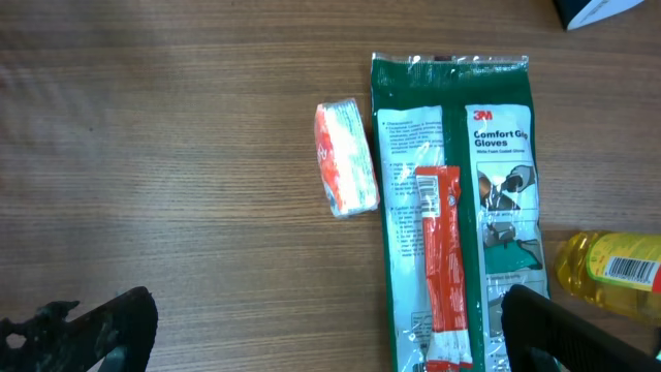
For the point at column 494, row 100 and the point at column 64, row 352, which is farther from the camera?
1. the point at column 494, row 100
2. the point at column 64, row 352
1
For the point at column 515, row 78 and the point at column 54, row 226, which is farther from the camera?
1. the point at column 54, row 226
2. the point at column 515, row 78
2
Tell me the distance between the camera and the point at column 174, row 75.
1. 10.1 inches
2. 4.8 inches
3. 2.3 inches
1
Determine whether the point at column 573, row 258 is positioned at a distance of less than 6 inches from the camera.
1. No
2. Yes
1
What's the range from the camera to the point at column 468, row 118?
1. 10.4 inches
2. 31.3 inches
3. 54.3 inches
4. 18.0 inches
1
Give an estimate of the distance between the point at column 515, row 78 and the point at column 54, row 226.
1. 9.4 inches
2. 14.8 inches
2
